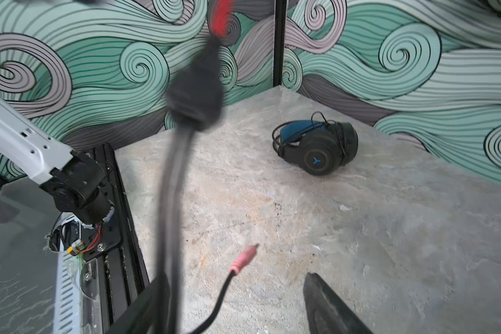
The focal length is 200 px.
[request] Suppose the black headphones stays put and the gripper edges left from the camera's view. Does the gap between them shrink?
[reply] no
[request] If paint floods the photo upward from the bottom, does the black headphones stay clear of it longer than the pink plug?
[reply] yes
